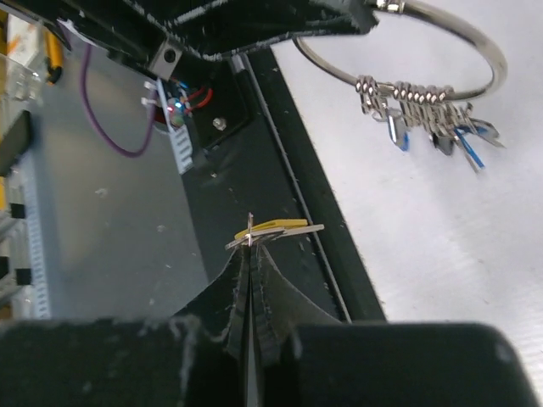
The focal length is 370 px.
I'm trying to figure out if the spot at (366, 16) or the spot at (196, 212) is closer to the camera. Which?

The spot at (366, 16).

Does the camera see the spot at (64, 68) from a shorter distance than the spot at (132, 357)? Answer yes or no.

No.

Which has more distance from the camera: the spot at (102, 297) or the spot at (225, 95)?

The spot at (102, 297).

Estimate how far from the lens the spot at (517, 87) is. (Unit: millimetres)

264 mm.

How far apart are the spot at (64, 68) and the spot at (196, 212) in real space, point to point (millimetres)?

429 mm.

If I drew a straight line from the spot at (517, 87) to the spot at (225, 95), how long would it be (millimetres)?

268 mm.

